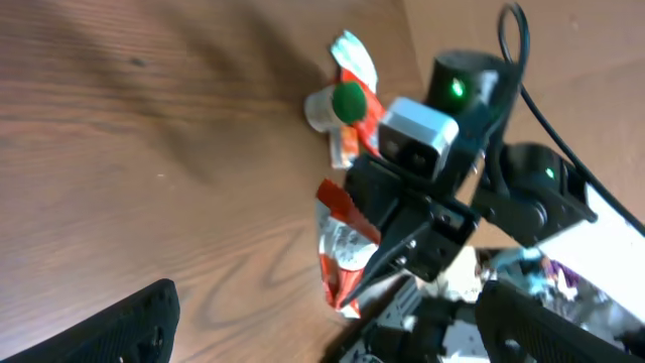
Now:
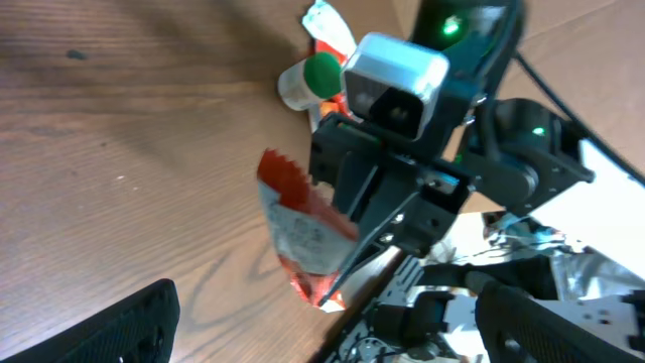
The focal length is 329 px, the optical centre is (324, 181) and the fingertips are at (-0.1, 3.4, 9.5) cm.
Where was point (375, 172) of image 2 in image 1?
[397, 204]
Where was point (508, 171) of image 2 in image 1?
[519, 205]
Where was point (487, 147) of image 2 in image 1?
[497, 185]
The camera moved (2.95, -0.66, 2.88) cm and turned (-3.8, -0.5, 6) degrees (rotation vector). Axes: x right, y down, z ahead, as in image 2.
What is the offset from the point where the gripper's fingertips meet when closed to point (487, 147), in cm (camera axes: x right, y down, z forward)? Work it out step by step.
Same point in image 1: (497, 185)
Lens distortion: small, but there's too little parallax to triangulate reliably
Depth by eye ≈ 23.1 cm
Right of the camera = (x − centre x) × depth ÷ focal length = (487 − 324) × 23.1 ÷ 329 = 11.4 cm
Down from the camera = (y − centre y) × depth ÷ focal length = (147 − 181) × 23.1 ÷ 329 = -2.4 cm
From the fingertips = (right, down, depth) − fingertips = (11.4, -2.4, 23.1) − (-0.1, 3.4, 9.5) = (11.5, -5.8, 13.6) cm
Between the fingers? no
